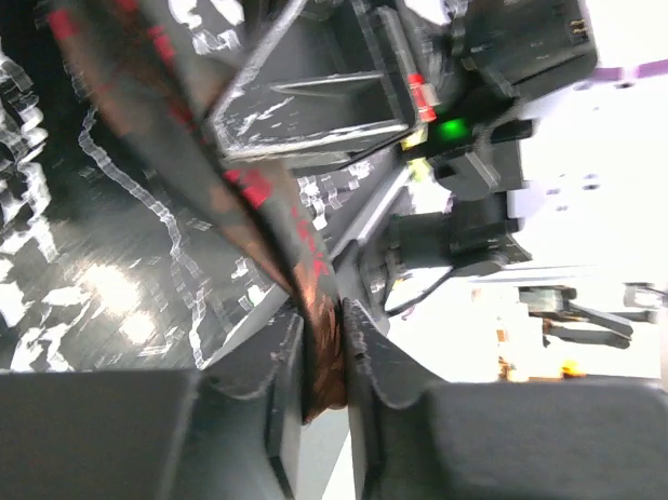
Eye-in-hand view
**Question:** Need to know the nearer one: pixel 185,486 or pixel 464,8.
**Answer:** pixel 185,486

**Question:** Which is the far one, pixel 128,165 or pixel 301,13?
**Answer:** pixel 128,165

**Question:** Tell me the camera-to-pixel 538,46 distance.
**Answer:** 8.4in

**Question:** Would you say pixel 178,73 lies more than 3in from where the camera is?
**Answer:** yes

